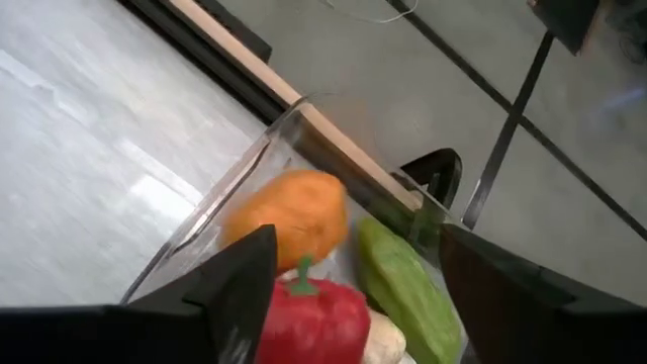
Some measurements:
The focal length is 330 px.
Q1. If you scanned the image starting at its right edge, which would you reach last, the green cucumber or the orange tomato @ (288, 221)?
A1. the orange tomato

Q2. For a loop over y counting down from height-1 in top-left-origin pixel coordinates, which is reached first, the green cucumber or the orange tomato @ (288, 221)?
A2. the green cucumber

Q3. If I widen the canvas only on the side opposite where the green cucumber lies relative to the gripper, do I extend the right or left edge?
A3. left

